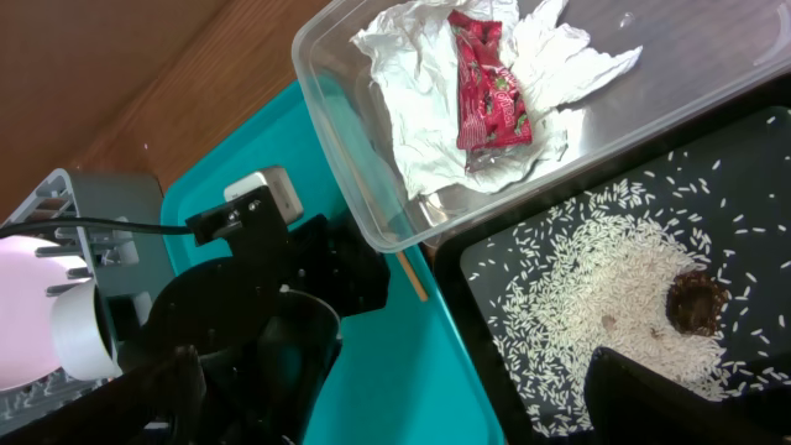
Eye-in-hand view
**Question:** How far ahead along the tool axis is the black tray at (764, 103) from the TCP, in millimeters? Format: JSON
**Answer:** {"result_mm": 197}

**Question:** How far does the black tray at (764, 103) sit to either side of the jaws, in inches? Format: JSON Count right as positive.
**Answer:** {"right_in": 9.5}

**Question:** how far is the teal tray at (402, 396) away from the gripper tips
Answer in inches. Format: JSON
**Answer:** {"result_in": 11.9}

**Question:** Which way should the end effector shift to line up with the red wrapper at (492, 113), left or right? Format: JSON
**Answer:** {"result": "right"}

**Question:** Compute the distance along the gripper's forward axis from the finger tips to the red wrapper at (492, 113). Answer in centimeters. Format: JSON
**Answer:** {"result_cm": 22.4}

